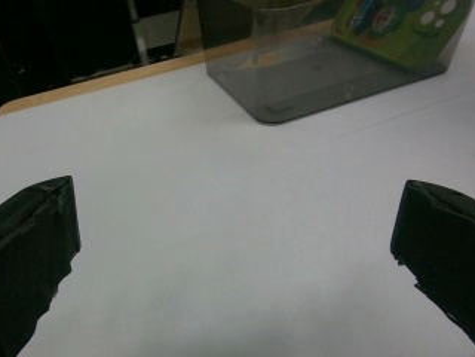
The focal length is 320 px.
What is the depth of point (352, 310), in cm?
16.2
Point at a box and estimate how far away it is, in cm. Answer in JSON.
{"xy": [302, 55], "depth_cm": 26.2}
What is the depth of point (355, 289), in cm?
17.0
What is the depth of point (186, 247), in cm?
20.5
